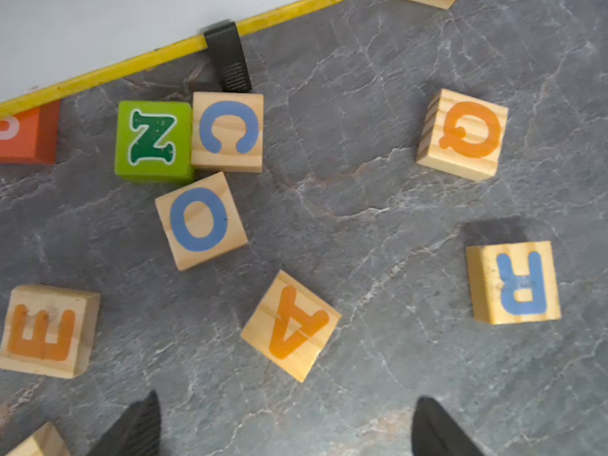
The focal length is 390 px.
The depth of the block at [289, 326] is 15.6cm.
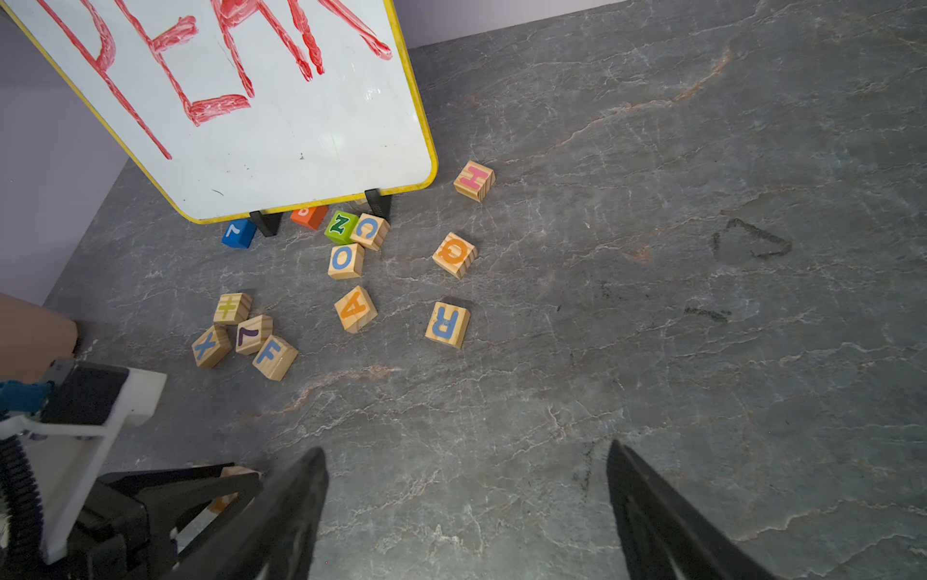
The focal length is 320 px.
The depth of the block at [356, 309] is 30.1cm.
